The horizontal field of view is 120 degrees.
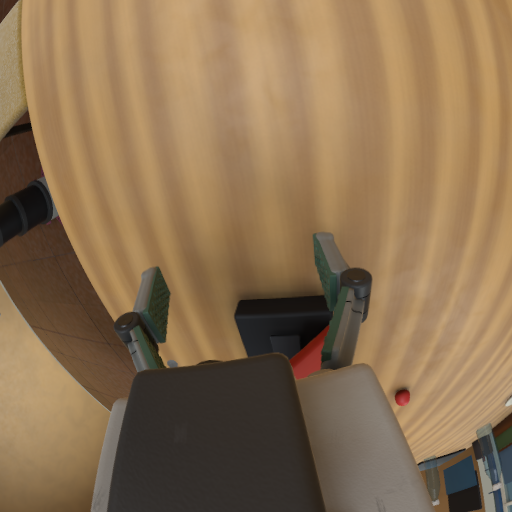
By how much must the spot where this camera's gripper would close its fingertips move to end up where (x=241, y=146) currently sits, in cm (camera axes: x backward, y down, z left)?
(-0.7, -8.8, -0.1)

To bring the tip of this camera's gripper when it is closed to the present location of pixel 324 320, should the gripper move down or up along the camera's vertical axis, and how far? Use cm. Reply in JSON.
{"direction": "down", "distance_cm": 4.7}

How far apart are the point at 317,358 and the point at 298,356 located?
0.024 m

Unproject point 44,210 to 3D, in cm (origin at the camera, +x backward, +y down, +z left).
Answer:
(-58.6, -15.0, 69.8)

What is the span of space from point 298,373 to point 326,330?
0.136 feet

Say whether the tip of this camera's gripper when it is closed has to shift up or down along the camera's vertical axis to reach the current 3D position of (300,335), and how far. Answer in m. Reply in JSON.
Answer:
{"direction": "down", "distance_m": 0.065}

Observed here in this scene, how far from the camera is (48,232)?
1256 millimetres

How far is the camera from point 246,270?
0.219 metres

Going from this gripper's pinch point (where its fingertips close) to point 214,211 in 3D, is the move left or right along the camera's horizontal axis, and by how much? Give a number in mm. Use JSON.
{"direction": "left", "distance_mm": 22}

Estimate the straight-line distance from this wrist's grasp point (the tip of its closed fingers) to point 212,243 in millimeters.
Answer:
62

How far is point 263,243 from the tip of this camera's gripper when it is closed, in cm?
5.2

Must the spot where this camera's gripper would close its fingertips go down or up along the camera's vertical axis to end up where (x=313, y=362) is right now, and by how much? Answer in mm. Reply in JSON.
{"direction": "down", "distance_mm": 77}

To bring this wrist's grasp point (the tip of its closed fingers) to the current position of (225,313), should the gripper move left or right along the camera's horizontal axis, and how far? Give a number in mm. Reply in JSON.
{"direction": "left", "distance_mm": 20}

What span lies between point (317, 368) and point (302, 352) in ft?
0.114

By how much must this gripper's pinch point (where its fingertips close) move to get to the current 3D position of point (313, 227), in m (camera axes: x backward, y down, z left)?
(-0.031, -0.031, -0.057)

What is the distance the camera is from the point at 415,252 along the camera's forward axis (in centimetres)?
18.4

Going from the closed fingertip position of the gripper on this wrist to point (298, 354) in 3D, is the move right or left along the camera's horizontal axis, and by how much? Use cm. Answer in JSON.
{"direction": "right", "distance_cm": 4.4}

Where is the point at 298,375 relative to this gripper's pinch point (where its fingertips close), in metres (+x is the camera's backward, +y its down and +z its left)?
(-0.015, 0.084, -0.045)

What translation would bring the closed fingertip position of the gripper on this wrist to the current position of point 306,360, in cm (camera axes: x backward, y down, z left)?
(-1.5, 7.1, -5.0)

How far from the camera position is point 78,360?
2252 mm
